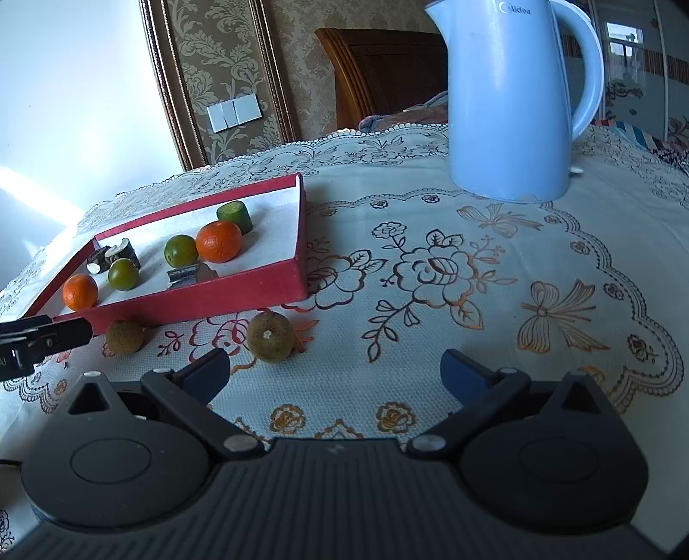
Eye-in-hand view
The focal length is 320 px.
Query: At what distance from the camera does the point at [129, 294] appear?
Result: About 27 cm
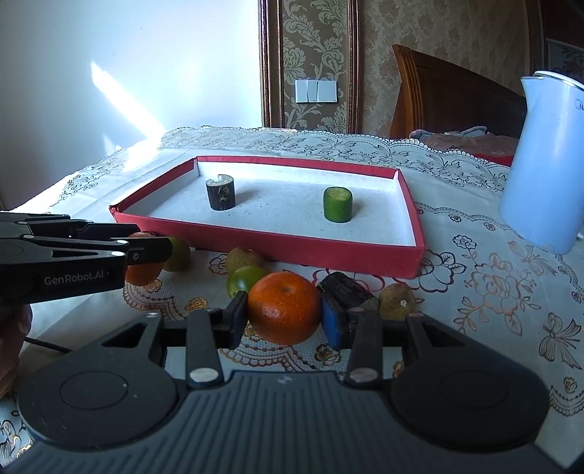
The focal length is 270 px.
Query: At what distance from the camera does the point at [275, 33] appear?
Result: About 76 cm
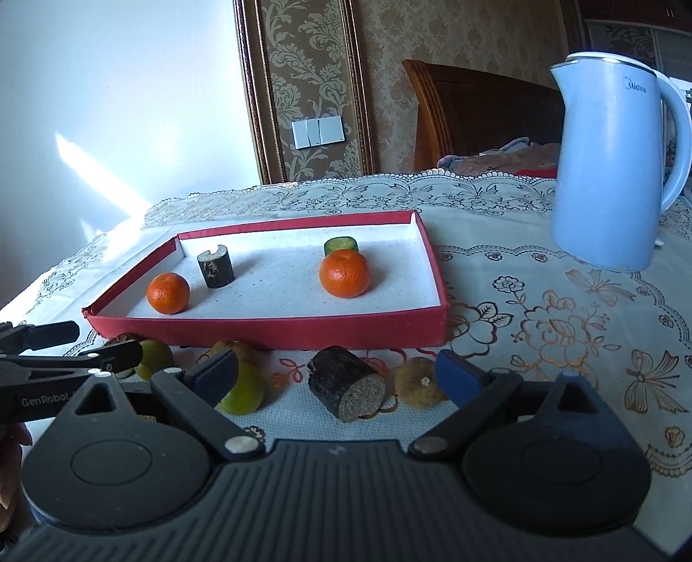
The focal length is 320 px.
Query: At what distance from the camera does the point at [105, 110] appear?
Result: About 68 cm
